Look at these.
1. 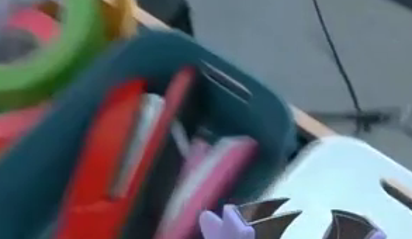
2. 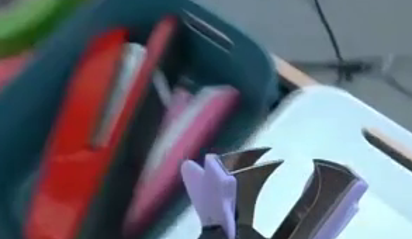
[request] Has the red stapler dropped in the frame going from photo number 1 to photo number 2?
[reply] no
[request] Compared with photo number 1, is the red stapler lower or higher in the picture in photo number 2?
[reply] higher
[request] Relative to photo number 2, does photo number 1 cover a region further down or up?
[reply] up
